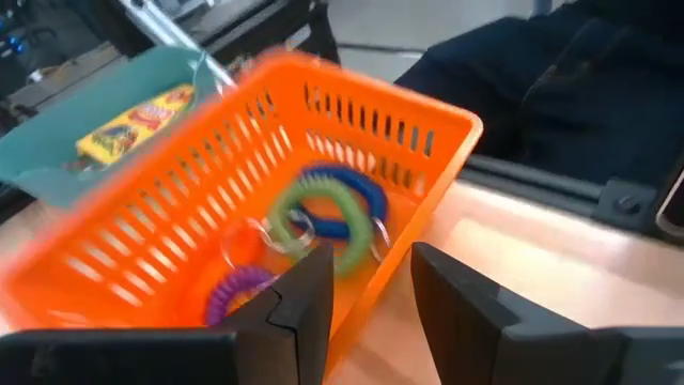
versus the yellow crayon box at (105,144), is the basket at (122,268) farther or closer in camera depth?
closer

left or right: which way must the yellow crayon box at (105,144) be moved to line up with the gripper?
right

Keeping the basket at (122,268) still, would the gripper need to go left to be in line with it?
yes

